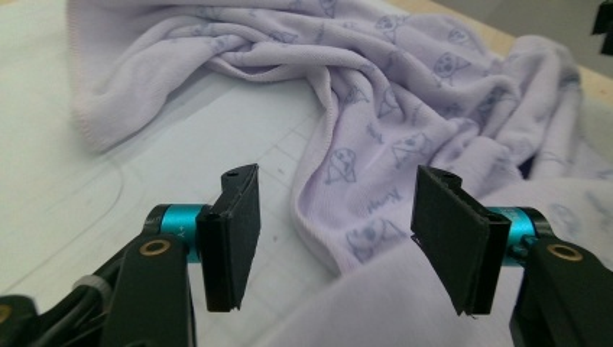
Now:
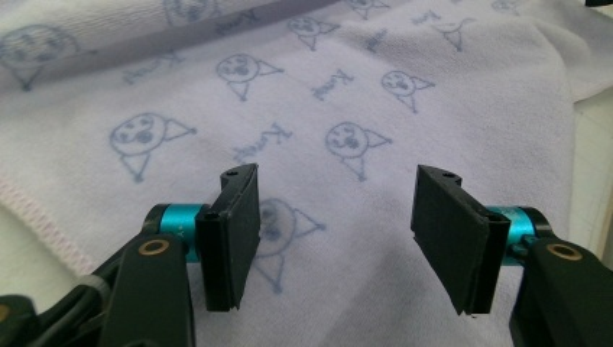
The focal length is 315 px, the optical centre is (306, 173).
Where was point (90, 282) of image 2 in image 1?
on the gripper
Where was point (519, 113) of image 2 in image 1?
hidden
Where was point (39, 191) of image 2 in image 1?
out of view
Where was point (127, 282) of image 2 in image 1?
on the gripper
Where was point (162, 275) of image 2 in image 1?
on the gripper
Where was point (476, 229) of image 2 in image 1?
on the gripper
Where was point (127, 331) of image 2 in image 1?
on the gripper
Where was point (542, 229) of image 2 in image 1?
on the gripper
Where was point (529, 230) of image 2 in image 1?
on the gripper
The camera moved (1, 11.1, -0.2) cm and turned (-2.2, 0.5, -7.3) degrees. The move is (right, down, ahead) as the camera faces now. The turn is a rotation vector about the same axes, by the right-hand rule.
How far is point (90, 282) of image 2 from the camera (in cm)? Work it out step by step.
In image 1: it moves with the camera, so can't triangulate
Depth: about 6.5 cm
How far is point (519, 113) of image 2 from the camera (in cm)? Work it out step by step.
In image 1: hidden, so can't triangulate
Depth: about 17.4 cm
